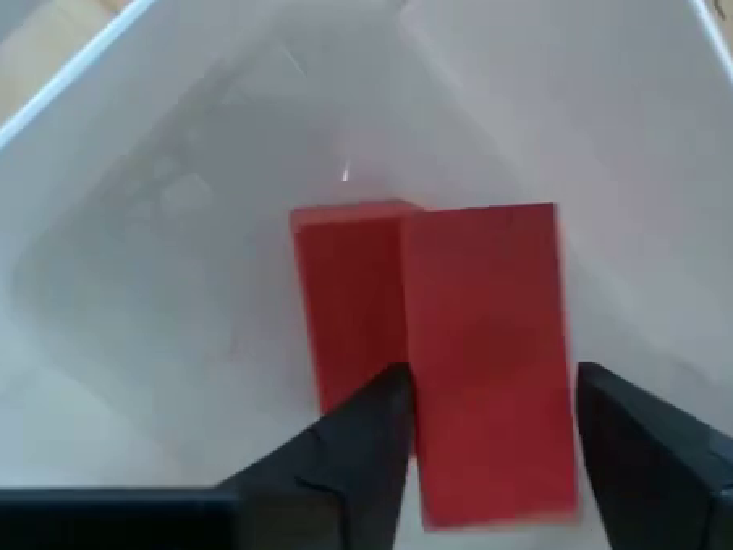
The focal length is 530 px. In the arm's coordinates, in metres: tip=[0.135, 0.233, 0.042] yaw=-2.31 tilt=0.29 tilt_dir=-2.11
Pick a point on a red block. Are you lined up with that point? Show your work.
Red block: pixel (484, 350)
Going straight down, the gripper lands at: (497, 382)
Gap right in the image ≈ -0.008 m
Gap up in the image ≈ 0.013 m
Image right, in the arm's axes = (cos(yaw), sin(yaw)) = (cos(-2.31), sin(-2.31)) = (-0.674, -0.739)
Image up, in the arm's axes = (-sin(yaw), cos(yaw)) = (0.739, -0.674)
Move = gap right × image right + gap up × image up = -0.008 × (-0.674, -0.739) + 0.013 × (0.739, -0.674) = (0.015, -0.003) m
New position = tip + move = (0.135, 0.233) + (0.015, -0.003) = (0.150, 0.230) m
Distance to move = √(0.015² + (-0.003)²) = 0.015 m
Lined up (within 0.02 m)? 0.015 < 0.02, so yes
